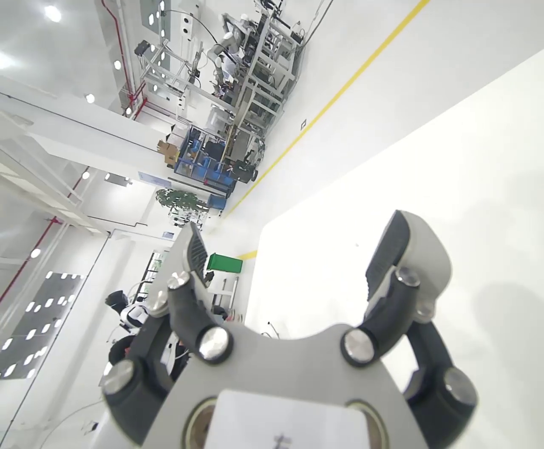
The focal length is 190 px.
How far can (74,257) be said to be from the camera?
532.3 centimetres

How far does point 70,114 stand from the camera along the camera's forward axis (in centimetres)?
400.5

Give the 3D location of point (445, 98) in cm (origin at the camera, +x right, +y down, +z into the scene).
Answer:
(87.3, -62.2, 105.2)

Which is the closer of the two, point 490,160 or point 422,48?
point 490,160

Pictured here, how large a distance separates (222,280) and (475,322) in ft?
12.128

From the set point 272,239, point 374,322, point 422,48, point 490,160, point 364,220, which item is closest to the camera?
point 374,322

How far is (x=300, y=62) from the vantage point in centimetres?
361.6

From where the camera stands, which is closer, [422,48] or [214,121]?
[422,48]

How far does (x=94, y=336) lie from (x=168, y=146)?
5386mm

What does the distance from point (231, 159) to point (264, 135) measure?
3.018ft

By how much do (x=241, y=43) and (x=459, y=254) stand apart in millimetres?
4288

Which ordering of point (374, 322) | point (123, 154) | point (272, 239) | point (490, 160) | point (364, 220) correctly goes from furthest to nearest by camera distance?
1. point (123, 154)
2. point (272, 239)
3. point (364, 220)
4. point (490, 160)
5. point (374, 322)

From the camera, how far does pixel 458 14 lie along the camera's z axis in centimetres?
113.2

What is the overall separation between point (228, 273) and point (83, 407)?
5568 mm

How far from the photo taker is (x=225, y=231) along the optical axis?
4511mm

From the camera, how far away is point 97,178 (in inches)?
216.49

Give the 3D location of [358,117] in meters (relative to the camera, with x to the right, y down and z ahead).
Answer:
(0.613, -0.812, 1.648)

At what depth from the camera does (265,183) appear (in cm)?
316.4

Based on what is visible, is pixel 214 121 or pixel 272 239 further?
pixel 214 121

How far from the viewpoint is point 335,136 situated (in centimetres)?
186.1

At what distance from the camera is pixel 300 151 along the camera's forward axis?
241.9 centimetres

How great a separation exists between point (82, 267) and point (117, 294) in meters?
4.802

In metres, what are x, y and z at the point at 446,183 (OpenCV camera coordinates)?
(0.225, -0.038, 0.269)
